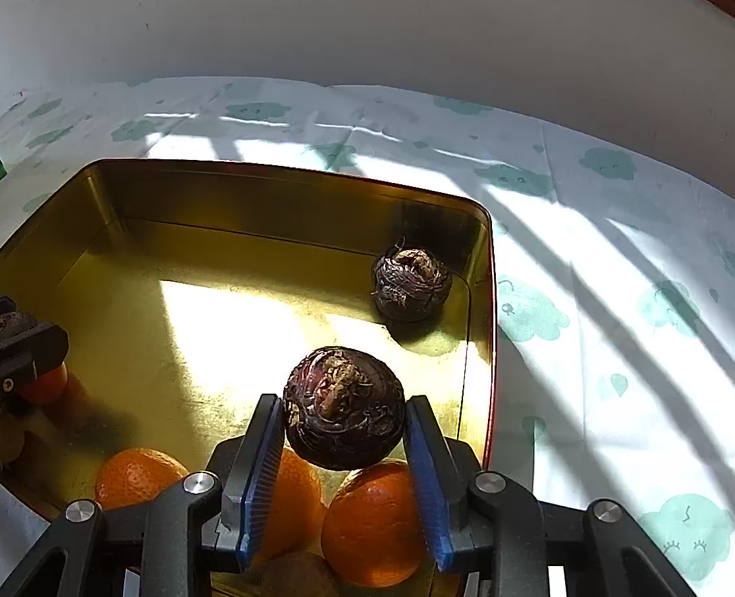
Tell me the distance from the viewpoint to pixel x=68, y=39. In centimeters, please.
About 51.6 centimeters.
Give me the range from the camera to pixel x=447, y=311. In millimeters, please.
About 198 millimeters.
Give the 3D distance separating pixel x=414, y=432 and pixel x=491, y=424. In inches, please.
About 0.9 inches.
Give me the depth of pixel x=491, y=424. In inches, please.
About 4.2 inches.
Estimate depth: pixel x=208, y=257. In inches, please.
About 8.4 inches.
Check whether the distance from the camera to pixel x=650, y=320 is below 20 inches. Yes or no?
Yes.
